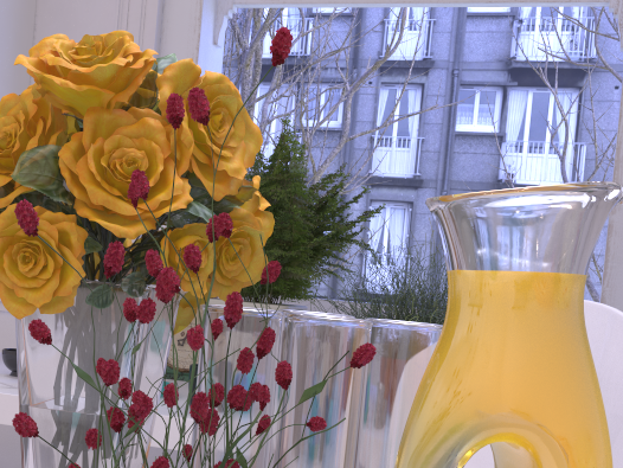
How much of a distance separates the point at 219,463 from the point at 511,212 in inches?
7.9

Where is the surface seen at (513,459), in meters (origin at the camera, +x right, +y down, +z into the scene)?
(0.10, 0.12, 0.55)

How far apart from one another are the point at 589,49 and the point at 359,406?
5.47 m

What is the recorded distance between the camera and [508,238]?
1.70ft

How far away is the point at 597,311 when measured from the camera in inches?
44.9

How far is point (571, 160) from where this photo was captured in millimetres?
5708

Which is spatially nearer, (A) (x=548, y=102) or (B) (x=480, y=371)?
(B) (x=480, y=371)

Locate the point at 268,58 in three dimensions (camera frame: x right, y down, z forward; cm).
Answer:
(-26, -101, 617)

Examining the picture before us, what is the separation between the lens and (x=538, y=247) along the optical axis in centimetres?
52

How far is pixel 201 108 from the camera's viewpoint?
35 cm

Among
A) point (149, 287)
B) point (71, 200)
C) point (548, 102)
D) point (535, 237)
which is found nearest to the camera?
point (535, 237)

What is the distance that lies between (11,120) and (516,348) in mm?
310

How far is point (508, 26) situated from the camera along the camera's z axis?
19.2ft

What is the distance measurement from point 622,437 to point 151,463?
1778 millimetres

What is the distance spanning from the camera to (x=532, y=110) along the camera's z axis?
578 cm

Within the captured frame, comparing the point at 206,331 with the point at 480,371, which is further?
the point at 206,331

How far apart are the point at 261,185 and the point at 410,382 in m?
1.54

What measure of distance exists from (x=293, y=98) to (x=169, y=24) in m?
3.39

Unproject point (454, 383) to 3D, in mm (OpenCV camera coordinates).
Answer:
(70, 74, 521)

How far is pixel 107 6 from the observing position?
2750 mm

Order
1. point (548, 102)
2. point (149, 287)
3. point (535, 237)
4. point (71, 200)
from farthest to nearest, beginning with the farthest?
point (548, 102), point (149, 287), point (71, 200), point (535, 237)

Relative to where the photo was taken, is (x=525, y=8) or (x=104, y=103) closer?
(x=104, y=103)

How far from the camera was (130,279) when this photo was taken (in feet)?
1.98
